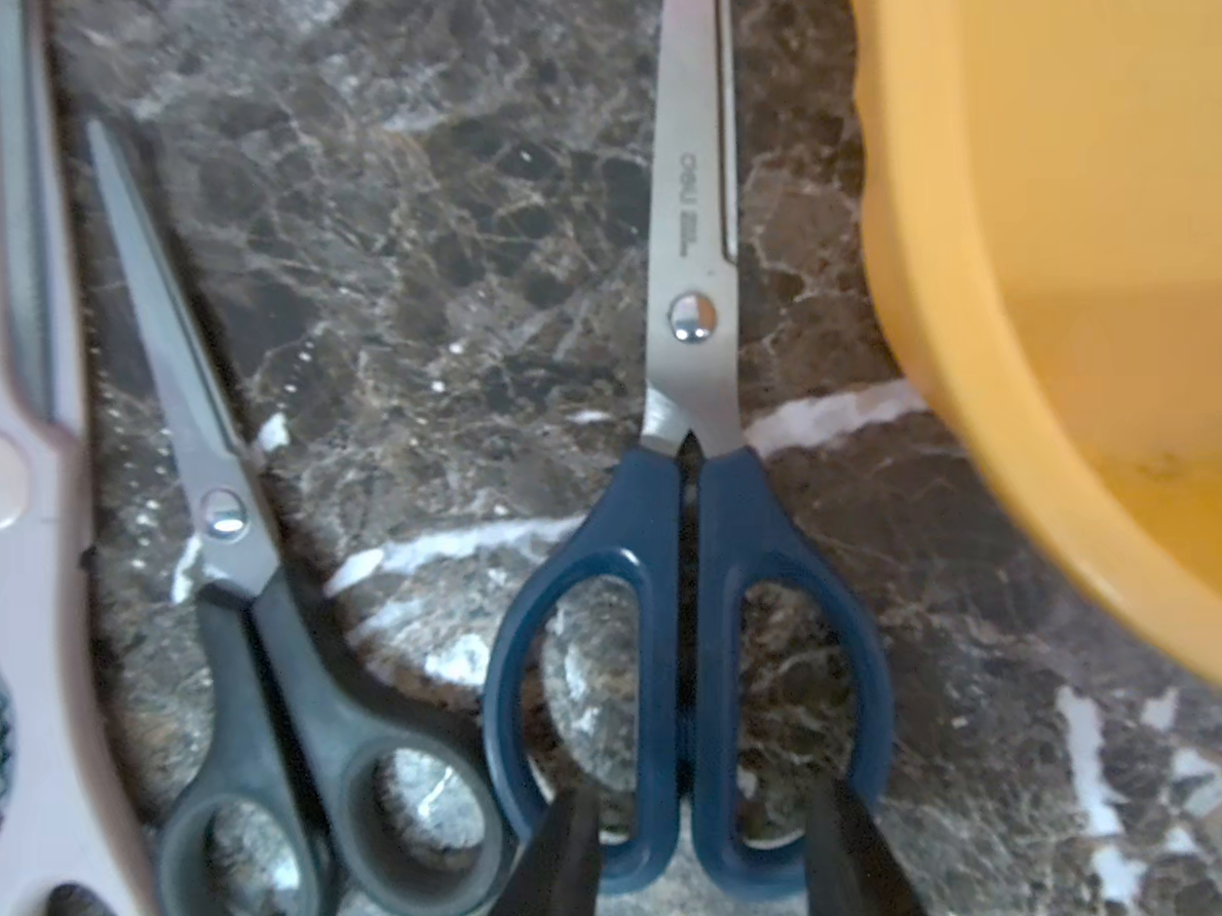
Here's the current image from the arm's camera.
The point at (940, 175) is 6.6 cm above the countertop.
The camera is 11.8 cm above the countertop.
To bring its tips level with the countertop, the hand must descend 2.9 cm.
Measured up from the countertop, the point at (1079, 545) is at 6.4 cm.
